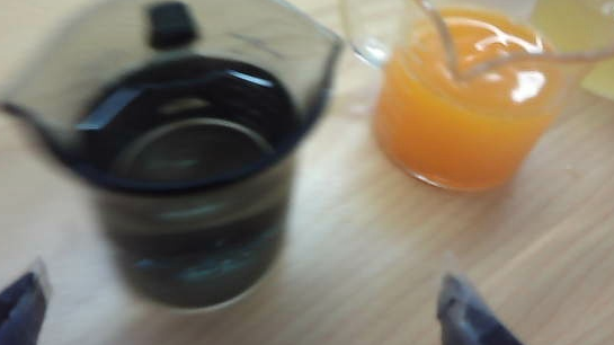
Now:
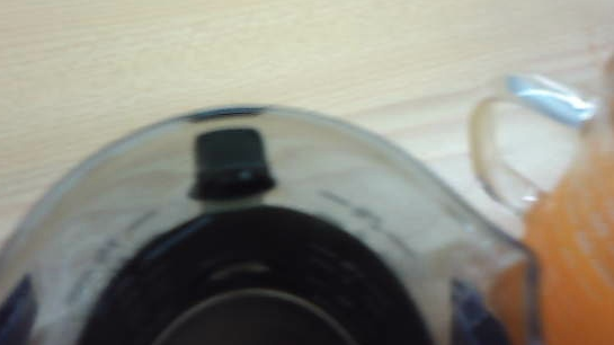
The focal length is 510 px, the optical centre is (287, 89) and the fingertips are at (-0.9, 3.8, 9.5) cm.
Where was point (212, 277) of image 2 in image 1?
[165, 110]
